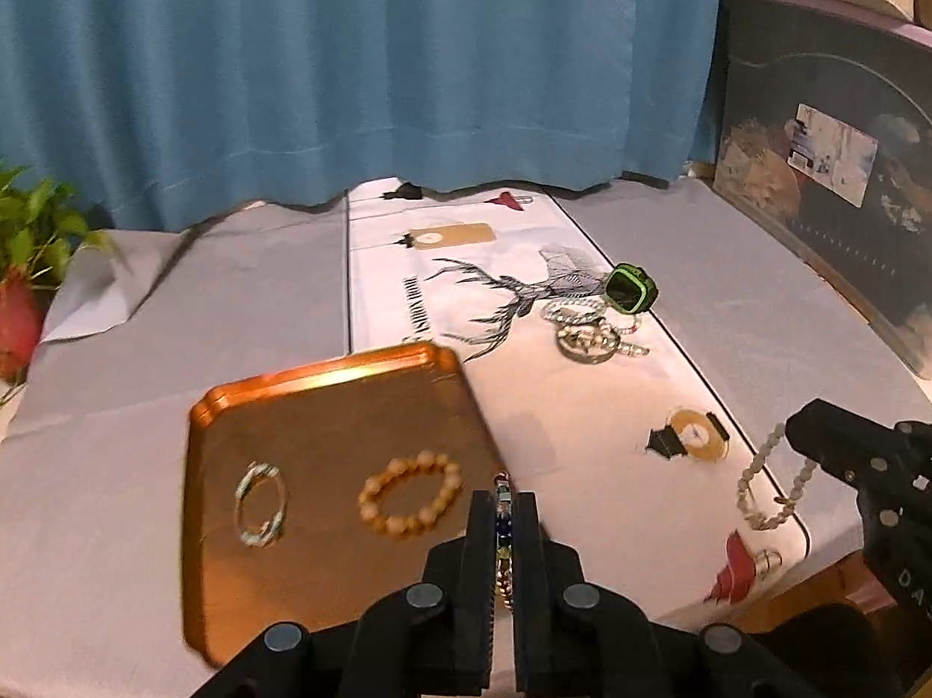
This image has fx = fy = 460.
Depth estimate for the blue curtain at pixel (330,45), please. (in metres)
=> 0.475m
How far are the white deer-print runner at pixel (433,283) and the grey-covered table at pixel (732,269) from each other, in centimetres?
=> 41.0cm
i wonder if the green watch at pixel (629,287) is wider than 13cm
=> No
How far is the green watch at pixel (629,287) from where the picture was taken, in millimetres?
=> 471mm
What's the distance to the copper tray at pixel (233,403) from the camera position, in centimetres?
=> 37.7cm
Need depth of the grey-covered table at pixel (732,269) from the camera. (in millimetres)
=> 577mm
